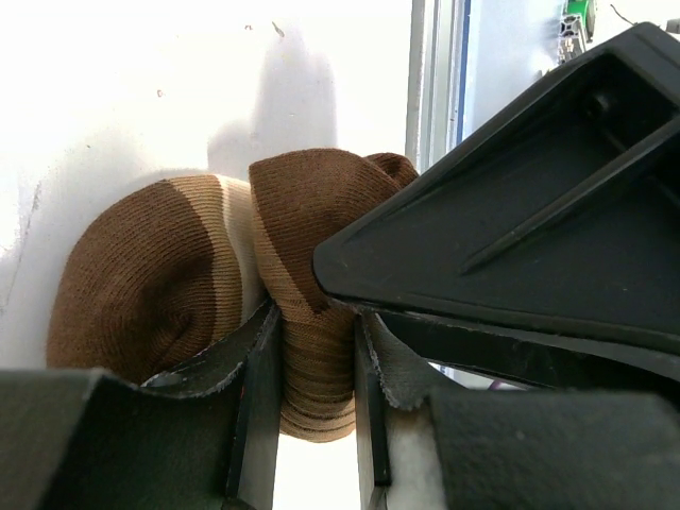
[request] From this vantage point, how far off is the spot at pixel <506, 75>? Reply in plain English.
[reply] Along the camera's viewing axis, the spot at pixel <506, 75> is 0.408 m out.
[request] Estimate how far from the lens the spot at pixel <605, 299> is. Reply in plain English.
[reply] In camera coordinates, the spot at pixel <605, 299> has a depth of 0.079 m.
[request] Range to the spot at pixel <330, 166>? Reply in plain English.
[reply] The spot at pixel <330, 166> is at a depth of 0.108 m.
[request] The spot at pixel <33, 36> vs the spot at pixel <134, 159>: is the first one farther from the camera? Answer yes or no.
[reply] no
[request] For the log: distance between the spot at pixel <605, 299> and the spot at pixel <134, 159>? Reply in plain English.
[reply] As the crow flies, the spot at pixel <605, 299> to the spot at pixel <134, 159> is 0.115 m.
